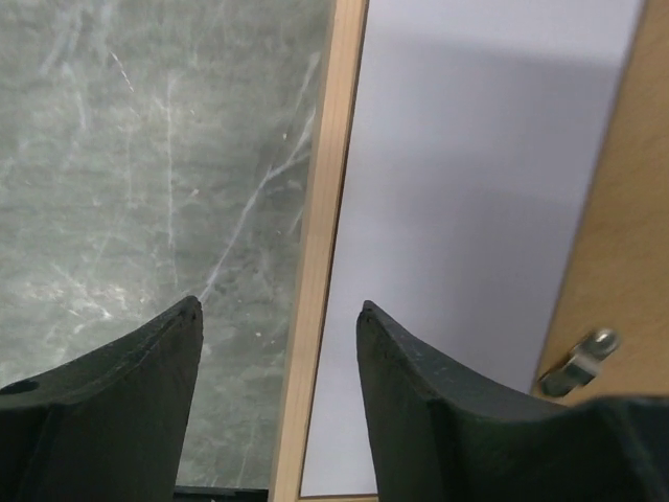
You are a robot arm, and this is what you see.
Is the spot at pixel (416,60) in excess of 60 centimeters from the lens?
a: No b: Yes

a: No

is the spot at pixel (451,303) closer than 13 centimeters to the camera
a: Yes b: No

b: No

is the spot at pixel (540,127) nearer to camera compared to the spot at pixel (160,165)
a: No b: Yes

a: No

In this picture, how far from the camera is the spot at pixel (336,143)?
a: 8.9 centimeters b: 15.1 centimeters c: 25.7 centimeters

c: 25.7 centimeters

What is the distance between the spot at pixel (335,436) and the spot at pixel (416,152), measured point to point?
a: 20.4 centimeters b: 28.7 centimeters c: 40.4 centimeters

a: 20.4 centimeters

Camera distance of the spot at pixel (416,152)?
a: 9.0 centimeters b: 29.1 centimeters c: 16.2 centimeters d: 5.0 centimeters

b: 29.1 centimeters

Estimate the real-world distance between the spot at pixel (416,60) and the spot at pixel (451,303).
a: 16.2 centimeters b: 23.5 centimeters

a: 16.2 centimeters

